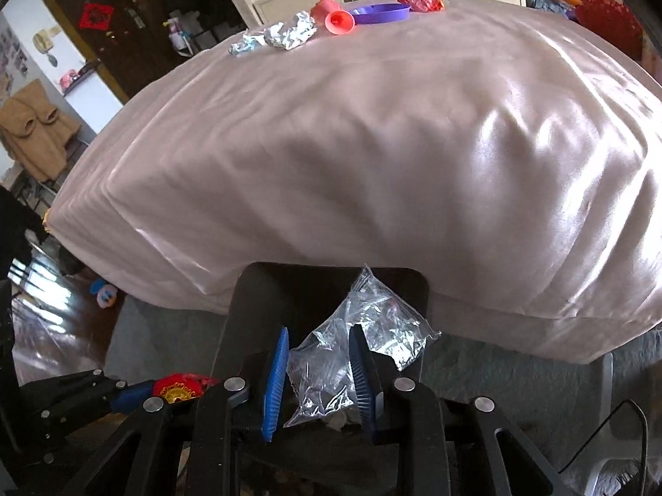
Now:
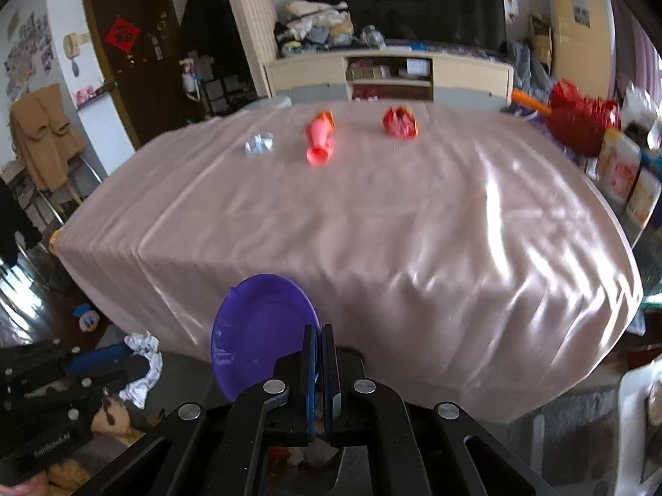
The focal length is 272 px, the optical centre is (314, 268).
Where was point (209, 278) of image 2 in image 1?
[188, 188]
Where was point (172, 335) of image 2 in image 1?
[179, 290]
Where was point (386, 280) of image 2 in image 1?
[473, 122]
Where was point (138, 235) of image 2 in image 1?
[110, 170]
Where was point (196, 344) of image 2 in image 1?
[206, 294]
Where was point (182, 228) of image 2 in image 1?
[155, 140]
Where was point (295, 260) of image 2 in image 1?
[306, 116]
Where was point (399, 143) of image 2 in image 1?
[424, 14]
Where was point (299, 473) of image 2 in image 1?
[343, 438]
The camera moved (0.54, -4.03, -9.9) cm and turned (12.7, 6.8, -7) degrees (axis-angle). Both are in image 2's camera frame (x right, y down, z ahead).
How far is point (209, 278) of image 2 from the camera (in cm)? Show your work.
Same point in image 1: (188, 188)
Lens distortion: too large to triangulate
Estimated depth ≈ 26.6 cm
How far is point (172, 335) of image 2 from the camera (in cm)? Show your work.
Same point in image 1: (179, 290)
Lens distortion: too large to triangulate
Estimated depth ≈ 42.2 cm
